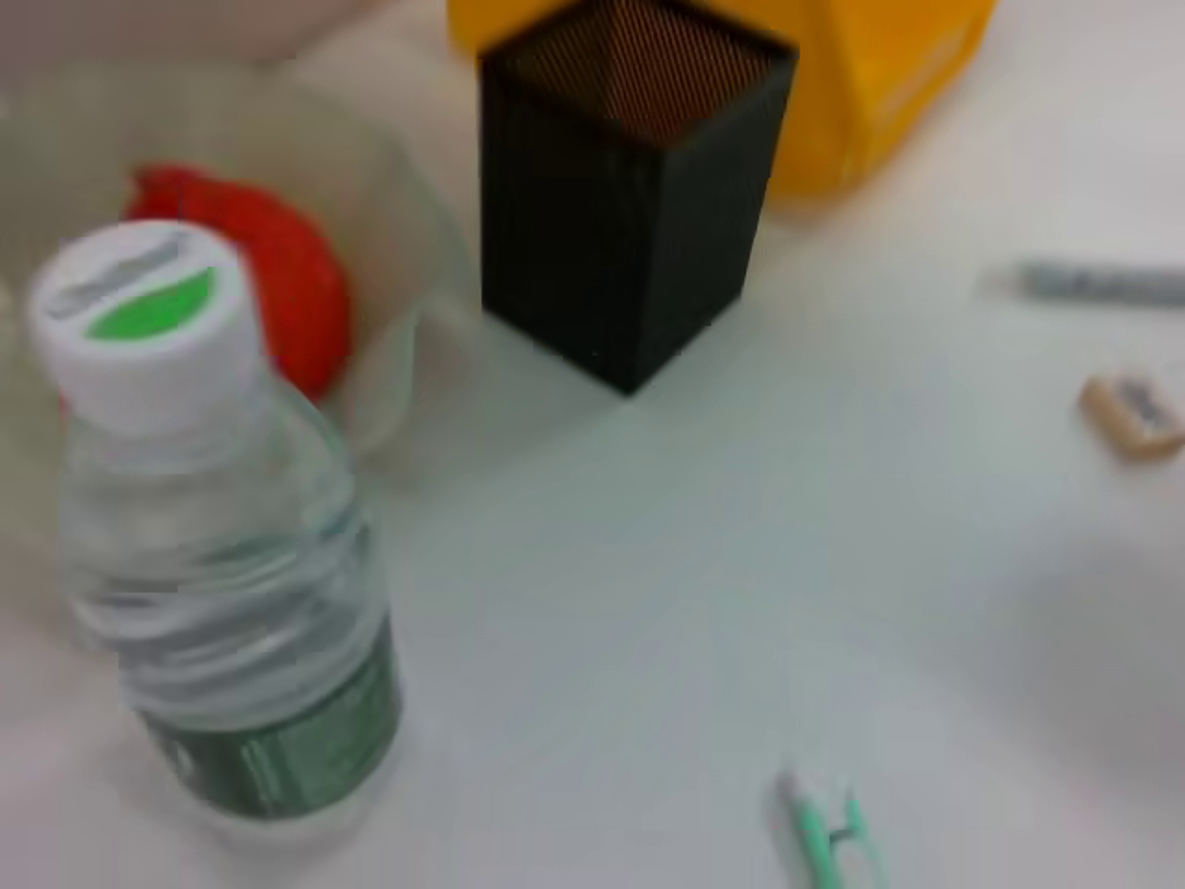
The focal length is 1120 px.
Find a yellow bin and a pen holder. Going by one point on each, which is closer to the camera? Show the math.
Yellow bin: pixel (878, 56), depth ≈ 53.0 cm
Pen holder: pixel (582, 121), depth ≈ 33.7 cm
Depths: 33.7 < 53.0
Answer: pen holder
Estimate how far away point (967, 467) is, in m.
0.406
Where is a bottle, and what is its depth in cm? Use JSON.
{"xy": [219, 560], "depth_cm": 20.7}
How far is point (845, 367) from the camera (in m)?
0.438
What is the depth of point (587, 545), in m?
0.373
